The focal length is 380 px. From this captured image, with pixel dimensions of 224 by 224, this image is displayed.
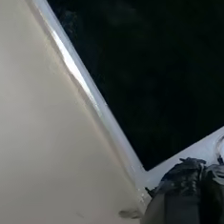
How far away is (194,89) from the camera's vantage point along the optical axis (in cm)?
10.4

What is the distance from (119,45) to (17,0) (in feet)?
0.11

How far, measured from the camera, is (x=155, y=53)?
0.10 metres

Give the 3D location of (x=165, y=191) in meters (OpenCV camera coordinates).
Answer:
(0.011, 0.017, 0.078)

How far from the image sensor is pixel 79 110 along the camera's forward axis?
10.9 centimetres

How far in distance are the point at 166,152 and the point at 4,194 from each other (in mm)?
46

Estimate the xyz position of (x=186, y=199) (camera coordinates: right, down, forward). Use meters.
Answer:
(0.015, 0.018, 0.074)

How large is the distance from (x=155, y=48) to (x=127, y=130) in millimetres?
24

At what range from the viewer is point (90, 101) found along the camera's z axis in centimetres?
10.4

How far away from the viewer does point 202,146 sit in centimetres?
10.2

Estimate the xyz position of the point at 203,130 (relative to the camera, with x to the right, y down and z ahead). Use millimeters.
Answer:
(25, 5, 103)

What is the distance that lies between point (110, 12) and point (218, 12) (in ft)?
0.10

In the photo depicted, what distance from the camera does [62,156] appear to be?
4.22 inches

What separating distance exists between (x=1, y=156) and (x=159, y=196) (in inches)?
1.99

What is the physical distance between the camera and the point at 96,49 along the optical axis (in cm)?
10.4

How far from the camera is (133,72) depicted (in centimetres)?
10.4

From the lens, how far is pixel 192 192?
0.08m
